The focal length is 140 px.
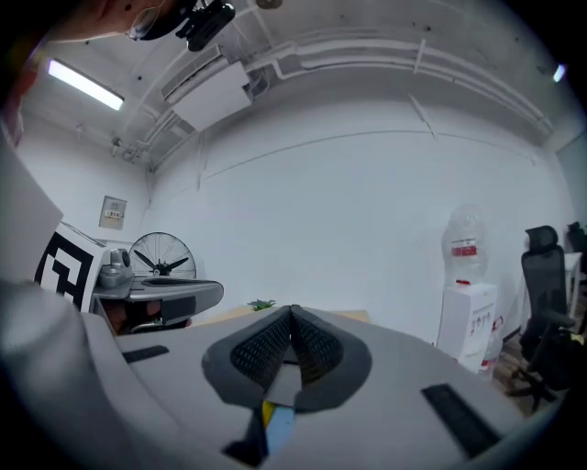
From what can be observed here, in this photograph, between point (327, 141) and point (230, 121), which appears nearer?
point (327, 141)

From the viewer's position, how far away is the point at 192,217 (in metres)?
1.422

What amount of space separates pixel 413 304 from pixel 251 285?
47.95 inches

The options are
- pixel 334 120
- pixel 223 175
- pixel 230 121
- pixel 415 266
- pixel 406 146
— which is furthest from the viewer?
pixel 230 121

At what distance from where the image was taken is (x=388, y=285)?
2.604 feet

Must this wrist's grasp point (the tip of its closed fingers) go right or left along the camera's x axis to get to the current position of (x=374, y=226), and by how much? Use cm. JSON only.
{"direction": "right", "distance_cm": 56.7}

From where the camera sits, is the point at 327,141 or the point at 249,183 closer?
the point at 327,141

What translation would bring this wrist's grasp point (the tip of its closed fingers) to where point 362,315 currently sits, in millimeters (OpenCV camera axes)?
(438, 420, 632)

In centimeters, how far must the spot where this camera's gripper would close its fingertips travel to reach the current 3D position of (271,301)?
70.8

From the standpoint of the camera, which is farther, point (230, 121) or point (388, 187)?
point (230, 121)

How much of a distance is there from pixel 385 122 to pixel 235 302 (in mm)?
2118

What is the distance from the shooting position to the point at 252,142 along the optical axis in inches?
50.45

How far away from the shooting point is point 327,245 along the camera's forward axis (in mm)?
947

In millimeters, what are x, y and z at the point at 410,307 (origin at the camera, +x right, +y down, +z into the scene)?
(802, 467, 720)

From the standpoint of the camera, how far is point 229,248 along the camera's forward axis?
1.191 m

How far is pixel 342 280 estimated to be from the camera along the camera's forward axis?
89.1 cm

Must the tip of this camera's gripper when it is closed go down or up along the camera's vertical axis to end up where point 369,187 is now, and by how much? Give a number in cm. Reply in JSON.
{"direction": "up", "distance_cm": 42.4}

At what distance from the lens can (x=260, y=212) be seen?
3.724 ft

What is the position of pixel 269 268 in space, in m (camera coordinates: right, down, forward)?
(-0.184, 0.233, 1.056)

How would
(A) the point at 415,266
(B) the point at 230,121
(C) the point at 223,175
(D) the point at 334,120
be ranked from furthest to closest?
(B) the point at 230,121 → (C) the point at 223,175 → (D) the point at 334,120 → (A) the point at 415,266

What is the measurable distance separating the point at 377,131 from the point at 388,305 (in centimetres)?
138.4

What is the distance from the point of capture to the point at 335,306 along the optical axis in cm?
88.1

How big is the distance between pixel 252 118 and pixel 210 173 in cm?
84.7

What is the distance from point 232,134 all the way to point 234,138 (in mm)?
103

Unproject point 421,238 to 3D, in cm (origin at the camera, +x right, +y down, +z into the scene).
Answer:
(88.6, -0.3, 75.4)

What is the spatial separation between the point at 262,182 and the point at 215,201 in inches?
22.47

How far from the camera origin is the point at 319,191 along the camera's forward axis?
1.008 m
